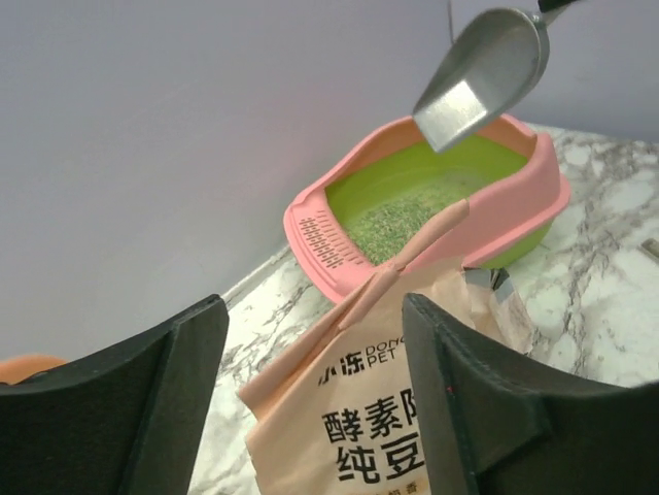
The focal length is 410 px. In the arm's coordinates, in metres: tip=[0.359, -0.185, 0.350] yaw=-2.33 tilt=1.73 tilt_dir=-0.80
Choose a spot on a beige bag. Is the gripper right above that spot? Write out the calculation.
Beige bag: at (335, 432)
Spot straight below the gripper: (389, 471)
Gap right in the image: about -0.028 m
Gap up in the image: about 0.016 m
Image right, in the arm's axes = (cos(yaw), sin(yaw)) = (cos(-2.33), sin(-2.33)) = (-0.688, -0.725)
Image up, in the arm's axes = (-sin(yaw), cos(yaw)) = (0.725, -0.688)
Move = gap right * image right + gap up * image up = -0.028 * (-0.688, -0.725) + 0.016 * (0.725, -0.688) = (0.031, 0.009) m
Target = tip + move = (0.359, -0.185) + (0.031, 0.009) = (0.390, -0.176) m
Distance to move = sqrt(0.031^2 + 0.009^2) = 0.032 m
Lined up (within 0.02 m)? 0.032 >= 0.02, so no
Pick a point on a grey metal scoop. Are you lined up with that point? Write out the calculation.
Grey metal scoop: at (495, 62)
Spot straight below the gripper: (389, 471)
Gap right in the image: about 0.143 m
Gap up in the image: about 0.256 m
Image right, in the arm's axes = (cos(yaw), sin(yaw)) = (cos(-2.33), sin(-2.33)) = (-0.688, -0.725)
Image up, in the arm's axes = (-sin(yaw), cos(yaw)) = (0.725, -0.688)
Move = gap right * image right + gap up * image up = 0.143 * (-0.688, -0.725) + 0.256 * (0.725, -0.688) = (0.087, -0.280) m
Target = tip + move = (0.359, -0.185) + (0.087, -0.280) = (0.446, -0.465) m
Distance to move = sqrt(0.087^2 + (-0.280)^2) = 0.293 m
Lined up (within 0.02 m)? 0.293 >= 0.02, so no
